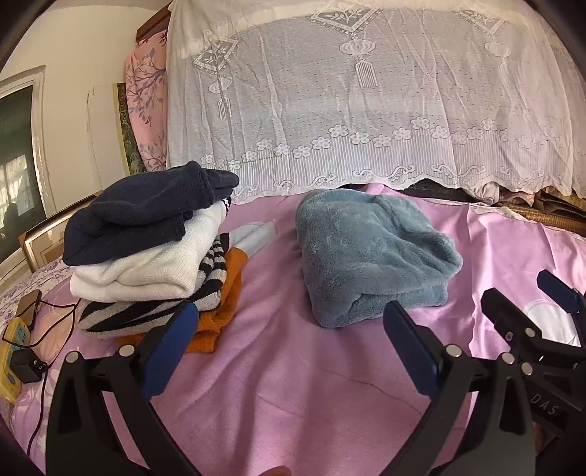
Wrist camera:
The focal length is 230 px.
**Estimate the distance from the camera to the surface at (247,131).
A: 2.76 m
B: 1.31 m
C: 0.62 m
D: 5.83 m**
C

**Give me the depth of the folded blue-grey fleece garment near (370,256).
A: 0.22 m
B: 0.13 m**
A

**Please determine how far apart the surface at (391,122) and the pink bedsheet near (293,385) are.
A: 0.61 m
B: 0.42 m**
A

